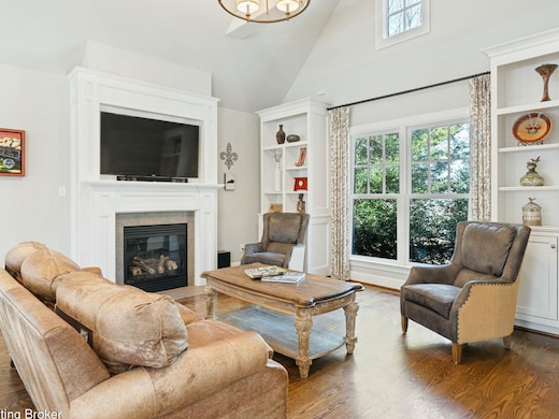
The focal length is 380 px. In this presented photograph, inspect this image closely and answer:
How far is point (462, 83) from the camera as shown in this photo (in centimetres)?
417

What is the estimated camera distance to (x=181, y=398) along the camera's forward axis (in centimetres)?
132

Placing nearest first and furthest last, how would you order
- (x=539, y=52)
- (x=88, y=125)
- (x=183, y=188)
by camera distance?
1. (x=539, y=52)
2. (x=88, y=125)
3. (x=183, y=188)

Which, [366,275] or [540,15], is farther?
[366,275]

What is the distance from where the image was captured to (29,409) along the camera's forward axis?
219 cm

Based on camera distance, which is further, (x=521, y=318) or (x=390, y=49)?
(x=390, y=49)

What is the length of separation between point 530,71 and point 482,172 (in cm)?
106

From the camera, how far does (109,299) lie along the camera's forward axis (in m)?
1.31

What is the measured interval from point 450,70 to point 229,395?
4.23m

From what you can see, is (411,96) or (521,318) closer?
(521,318)

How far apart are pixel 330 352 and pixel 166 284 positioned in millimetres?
2856

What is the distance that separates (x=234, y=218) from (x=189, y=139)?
154cm

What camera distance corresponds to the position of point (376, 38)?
4.93 meters

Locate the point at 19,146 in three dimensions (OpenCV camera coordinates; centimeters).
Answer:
(-275, -67, 401)

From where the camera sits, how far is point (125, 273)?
4685mm

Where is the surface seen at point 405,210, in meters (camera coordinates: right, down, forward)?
(1.64, 0.01, 4.84)

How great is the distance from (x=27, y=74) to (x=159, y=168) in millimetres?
1683

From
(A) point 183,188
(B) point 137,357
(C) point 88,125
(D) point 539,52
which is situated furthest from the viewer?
(A) point 183,188

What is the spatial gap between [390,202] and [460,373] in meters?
2.76

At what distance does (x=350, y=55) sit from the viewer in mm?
5245

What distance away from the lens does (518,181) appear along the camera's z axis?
3.76 m

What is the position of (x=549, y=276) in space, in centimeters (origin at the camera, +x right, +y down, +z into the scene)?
(236, 59, 325)

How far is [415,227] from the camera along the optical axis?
479 cm
